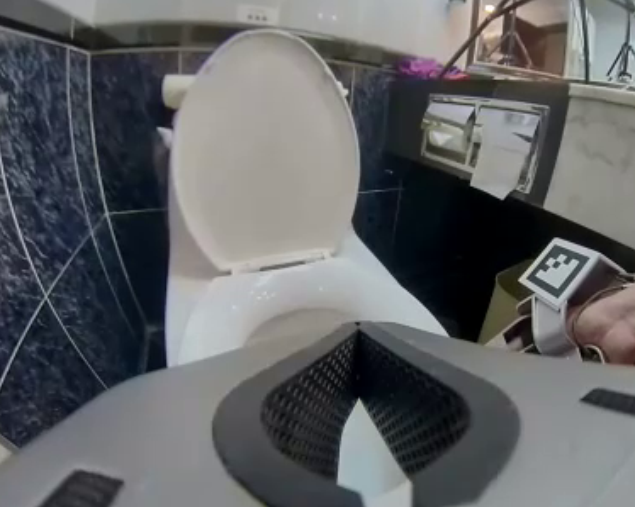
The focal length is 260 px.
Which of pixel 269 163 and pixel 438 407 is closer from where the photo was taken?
pixel 438 407

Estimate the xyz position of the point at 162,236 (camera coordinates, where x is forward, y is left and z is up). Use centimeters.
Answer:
(69.7, 44.0, 3.2)

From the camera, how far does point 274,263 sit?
1.619 ft

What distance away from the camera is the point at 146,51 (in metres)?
0.43

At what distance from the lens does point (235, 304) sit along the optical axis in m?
0.42

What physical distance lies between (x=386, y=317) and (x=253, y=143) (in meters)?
0.38

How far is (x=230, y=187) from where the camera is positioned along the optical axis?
44.7 cm

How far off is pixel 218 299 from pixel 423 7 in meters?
0.98

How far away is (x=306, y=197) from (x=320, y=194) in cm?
2.9

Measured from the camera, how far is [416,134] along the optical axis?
0.60m

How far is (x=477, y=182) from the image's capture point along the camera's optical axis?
18.07 inches

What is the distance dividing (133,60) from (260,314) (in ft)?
2.06

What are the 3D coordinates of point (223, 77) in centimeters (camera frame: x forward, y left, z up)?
(37.5, 17.6, 29.6)

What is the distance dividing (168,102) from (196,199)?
25.0 centimetres

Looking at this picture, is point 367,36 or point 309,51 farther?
point 367,36

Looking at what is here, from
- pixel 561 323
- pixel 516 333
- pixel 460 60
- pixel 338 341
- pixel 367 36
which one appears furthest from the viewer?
pixel 460 60

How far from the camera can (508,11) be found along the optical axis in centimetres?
31.7

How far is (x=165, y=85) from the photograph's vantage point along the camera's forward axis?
1.444 ft

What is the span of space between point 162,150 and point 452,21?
100.8 cm

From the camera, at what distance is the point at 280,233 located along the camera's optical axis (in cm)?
50.3

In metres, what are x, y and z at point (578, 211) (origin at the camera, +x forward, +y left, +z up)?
(0.292, -0.422, 0.046)

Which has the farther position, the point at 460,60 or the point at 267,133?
the point at 460,60

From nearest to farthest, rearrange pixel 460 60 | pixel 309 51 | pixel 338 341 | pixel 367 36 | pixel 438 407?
pixel 438 407
pixel 338 341
pixel 309 51
pixel 367 36
pixel 460 60
